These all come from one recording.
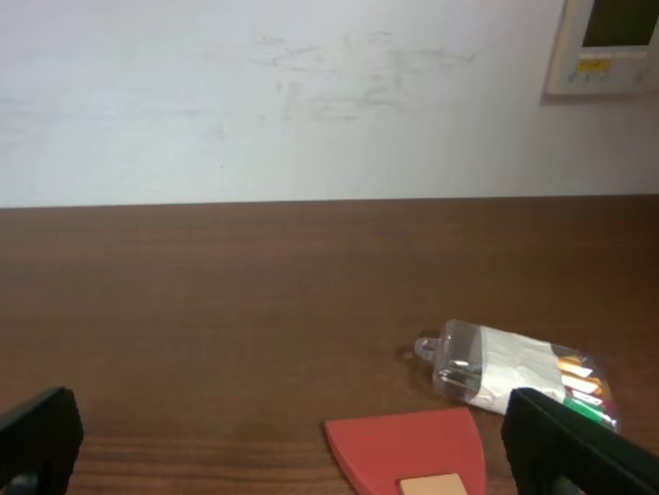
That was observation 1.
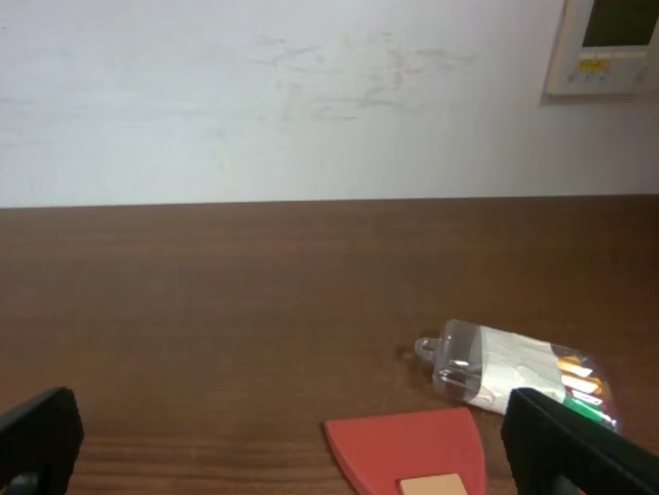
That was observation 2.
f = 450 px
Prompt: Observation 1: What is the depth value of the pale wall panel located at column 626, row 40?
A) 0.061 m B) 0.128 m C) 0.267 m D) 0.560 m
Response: D)

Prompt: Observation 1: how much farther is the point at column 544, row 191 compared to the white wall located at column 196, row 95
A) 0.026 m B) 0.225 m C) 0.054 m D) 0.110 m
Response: D)

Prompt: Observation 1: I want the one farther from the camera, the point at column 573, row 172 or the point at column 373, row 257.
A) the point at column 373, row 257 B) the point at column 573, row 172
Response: B)

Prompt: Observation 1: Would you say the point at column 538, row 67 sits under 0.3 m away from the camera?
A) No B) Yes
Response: A)

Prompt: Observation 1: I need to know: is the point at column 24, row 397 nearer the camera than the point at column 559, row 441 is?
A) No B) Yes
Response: A)

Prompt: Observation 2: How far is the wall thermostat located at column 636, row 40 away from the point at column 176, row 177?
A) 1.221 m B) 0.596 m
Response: B)

